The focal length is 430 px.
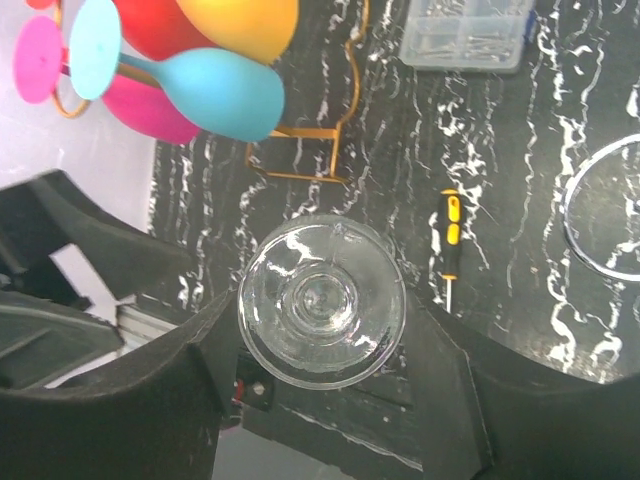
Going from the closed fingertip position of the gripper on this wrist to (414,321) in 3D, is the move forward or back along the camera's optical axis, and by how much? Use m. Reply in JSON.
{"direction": "back", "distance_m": 0.023}

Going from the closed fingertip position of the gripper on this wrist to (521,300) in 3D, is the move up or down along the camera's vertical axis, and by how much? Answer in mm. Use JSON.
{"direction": "down", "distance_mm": 48}

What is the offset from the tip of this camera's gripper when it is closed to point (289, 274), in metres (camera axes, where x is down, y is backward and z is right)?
(-0.008, 0.009, -0.006)

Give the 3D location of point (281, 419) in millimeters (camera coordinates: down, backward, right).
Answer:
(274, -658, -58)

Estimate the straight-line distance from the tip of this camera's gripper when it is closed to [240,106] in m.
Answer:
0.297

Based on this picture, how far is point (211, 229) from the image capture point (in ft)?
2.456

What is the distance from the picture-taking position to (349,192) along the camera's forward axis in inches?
23.49

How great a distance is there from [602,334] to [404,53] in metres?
0.378

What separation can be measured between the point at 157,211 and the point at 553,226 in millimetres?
677

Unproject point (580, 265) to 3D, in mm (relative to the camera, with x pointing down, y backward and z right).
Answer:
(27, -440, 271)

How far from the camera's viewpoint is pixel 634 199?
41.5 cm

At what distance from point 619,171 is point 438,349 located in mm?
435

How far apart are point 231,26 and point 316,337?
342mm

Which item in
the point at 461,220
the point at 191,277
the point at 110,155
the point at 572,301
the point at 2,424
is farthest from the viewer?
the point at 110,155

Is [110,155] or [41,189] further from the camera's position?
[110,155]

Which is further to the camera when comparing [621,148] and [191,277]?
[191,277]

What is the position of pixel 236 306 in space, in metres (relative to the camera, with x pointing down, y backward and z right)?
(0.020, -0.133, -0.025)

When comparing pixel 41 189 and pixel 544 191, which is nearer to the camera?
pixel 41 189

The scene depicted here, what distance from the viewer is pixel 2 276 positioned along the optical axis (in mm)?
253

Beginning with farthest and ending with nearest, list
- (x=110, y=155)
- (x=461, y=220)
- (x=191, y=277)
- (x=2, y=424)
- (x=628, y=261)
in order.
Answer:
(x=110, y=155) → (x=191, y=277) → (x=461, y=220) → (x=628, y=261) → (x=2, y=424)

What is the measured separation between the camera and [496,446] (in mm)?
64

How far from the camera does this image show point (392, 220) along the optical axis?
56.0cm

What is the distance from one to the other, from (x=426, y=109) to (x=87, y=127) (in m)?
0.613

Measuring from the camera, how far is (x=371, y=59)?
0.581 m

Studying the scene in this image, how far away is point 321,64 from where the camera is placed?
0.626 metres

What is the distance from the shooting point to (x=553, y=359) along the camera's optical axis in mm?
453

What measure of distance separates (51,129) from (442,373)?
842 mm
